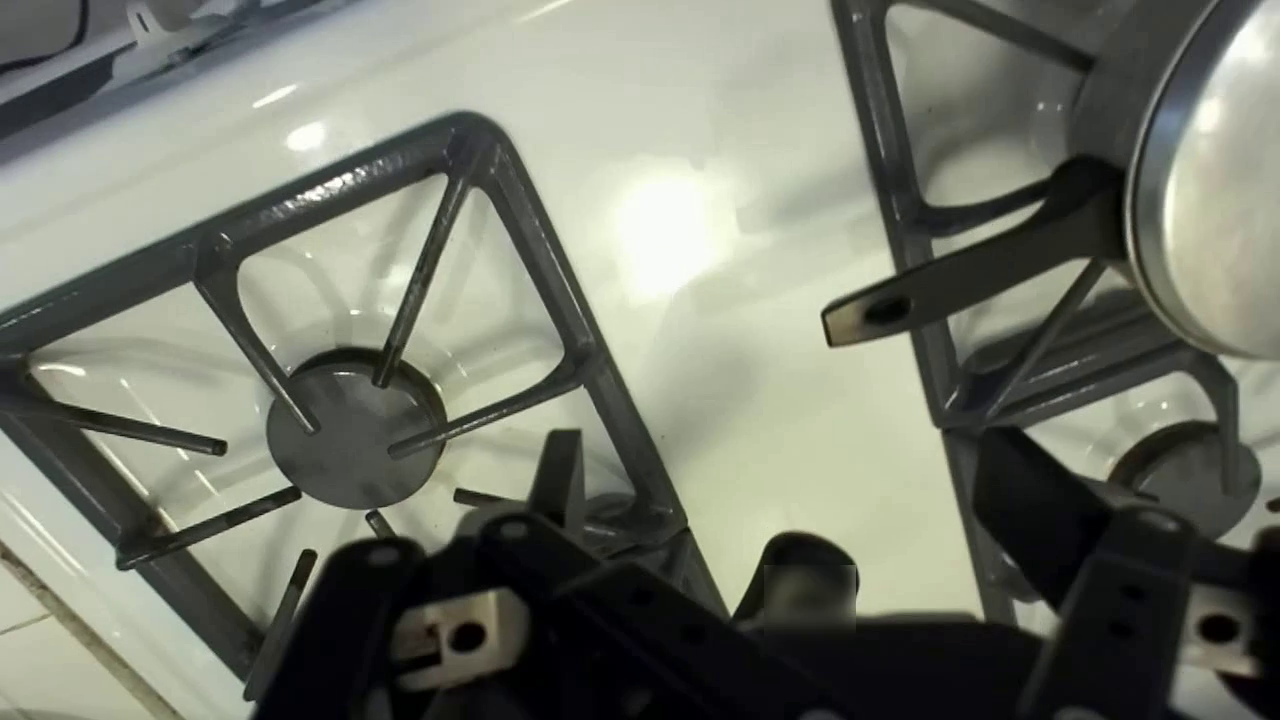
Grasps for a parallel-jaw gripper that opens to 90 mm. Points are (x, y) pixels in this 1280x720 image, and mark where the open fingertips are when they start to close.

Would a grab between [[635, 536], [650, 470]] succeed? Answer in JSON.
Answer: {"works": true}

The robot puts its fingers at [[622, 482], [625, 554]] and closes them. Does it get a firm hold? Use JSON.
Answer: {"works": true}

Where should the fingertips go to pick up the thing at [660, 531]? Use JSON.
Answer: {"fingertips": [[612, 551], [687, 471]]}

